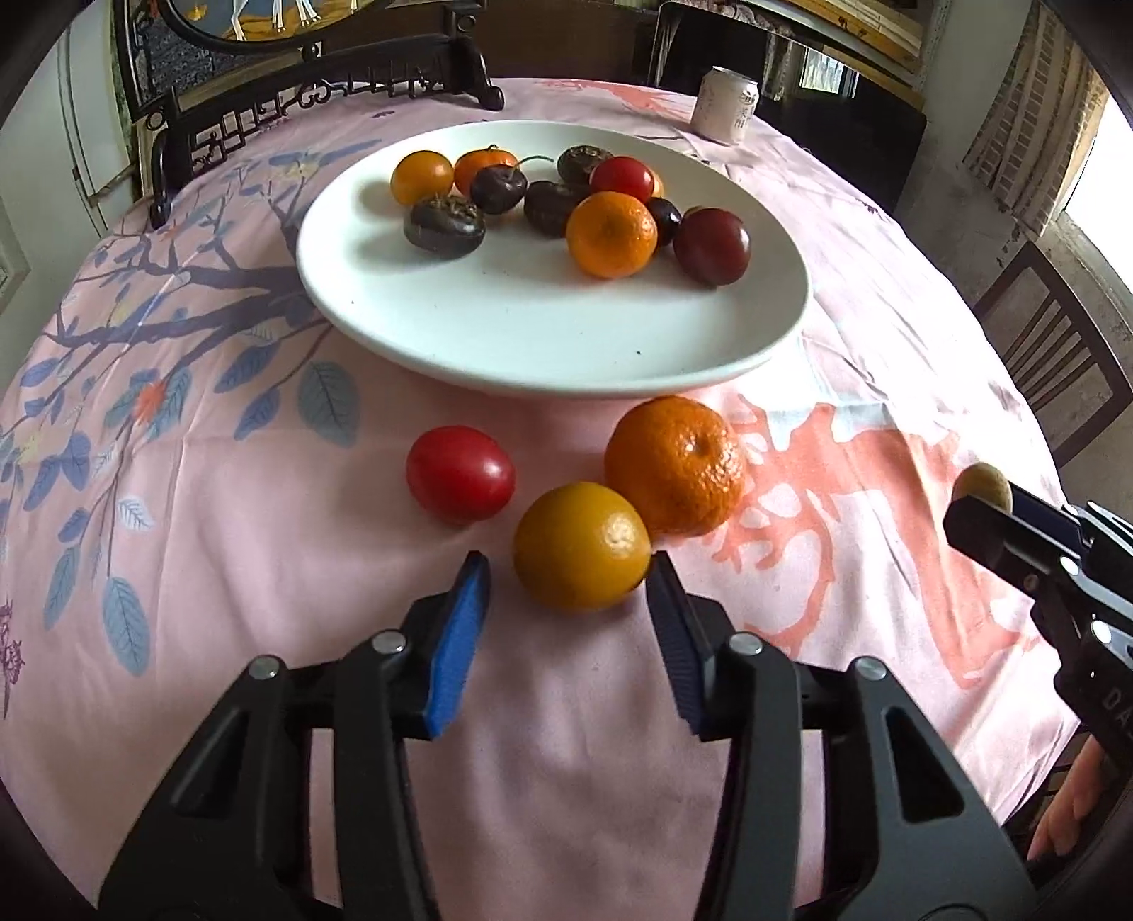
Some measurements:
Between the red tomato-like fruit at (462, 477) and the small dark fruit at (446, 225), the greater distance from the camera belongs to the small dark fruit.
To grasp the red tomato-like fruit at (462, 477), the gripper must open about 3 cm.
Depth comparison of the drink can at (726, 103) and the red tomato at (619, 174): the farther is the drink can.
The white plate at (509, 318) is at a depth of 17 cm.
